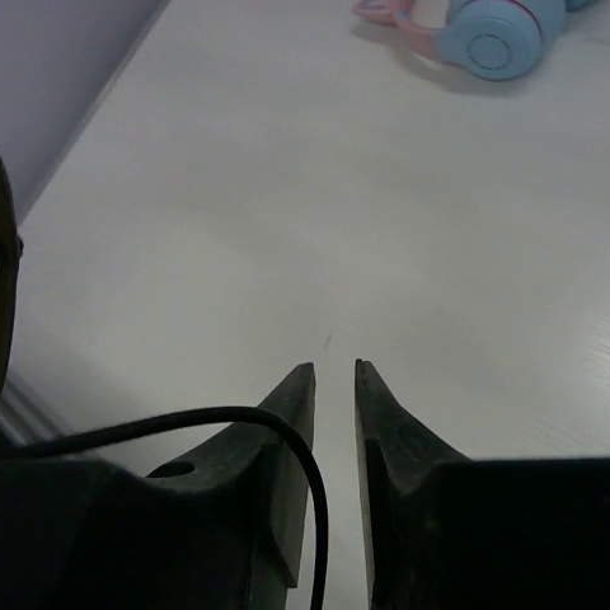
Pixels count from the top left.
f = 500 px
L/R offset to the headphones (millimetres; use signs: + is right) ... +108
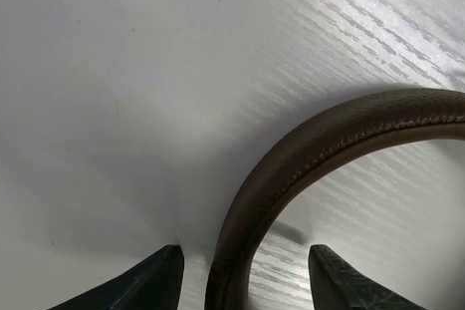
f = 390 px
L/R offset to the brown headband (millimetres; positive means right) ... +35
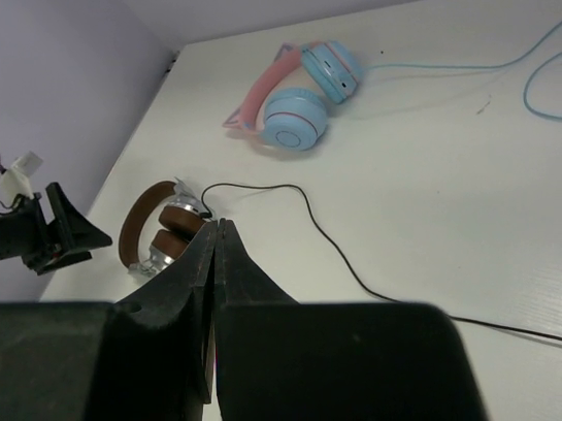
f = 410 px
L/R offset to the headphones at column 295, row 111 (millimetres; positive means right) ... +81
